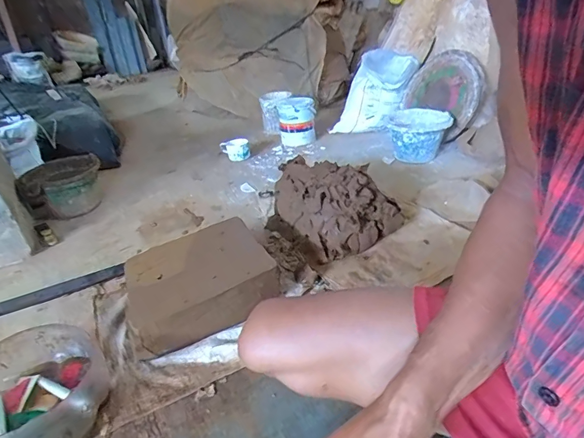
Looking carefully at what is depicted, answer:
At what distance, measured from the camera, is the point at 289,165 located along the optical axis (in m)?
1.12

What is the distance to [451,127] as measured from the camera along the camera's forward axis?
1.56 meters

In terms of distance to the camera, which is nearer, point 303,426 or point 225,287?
point 303,426

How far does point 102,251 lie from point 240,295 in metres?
0.58

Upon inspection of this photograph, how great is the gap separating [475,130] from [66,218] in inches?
62.18

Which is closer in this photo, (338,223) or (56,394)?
(56,394)

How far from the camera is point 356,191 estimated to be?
1.02 meters

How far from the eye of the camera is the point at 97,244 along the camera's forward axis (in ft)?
4.17

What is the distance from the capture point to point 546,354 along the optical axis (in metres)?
0.25

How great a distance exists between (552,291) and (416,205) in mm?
1076

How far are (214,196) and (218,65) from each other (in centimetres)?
118.2

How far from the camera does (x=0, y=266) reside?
1.16m

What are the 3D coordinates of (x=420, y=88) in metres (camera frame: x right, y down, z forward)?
(0.553, -0.564, 1.692)

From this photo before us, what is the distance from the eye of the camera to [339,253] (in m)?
1.05

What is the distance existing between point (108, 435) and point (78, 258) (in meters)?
0.60

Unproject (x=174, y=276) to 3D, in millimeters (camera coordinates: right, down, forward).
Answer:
(-264, 130, 879)

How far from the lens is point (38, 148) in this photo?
1.52 m

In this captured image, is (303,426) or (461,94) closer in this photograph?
(303,426)

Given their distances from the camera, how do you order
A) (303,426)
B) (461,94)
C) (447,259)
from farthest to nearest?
1. (461,94)
2. (447,259)
3. (303,426)

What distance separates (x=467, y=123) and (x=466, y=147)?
4.18 inches

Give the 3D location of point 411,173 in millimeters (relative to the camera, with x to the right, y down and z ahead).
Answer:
(454, -173, 1495)

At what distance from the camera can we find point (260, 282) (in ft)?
2.84

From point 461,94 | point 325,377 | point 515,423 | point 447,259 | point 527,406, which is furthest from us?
point 461,94
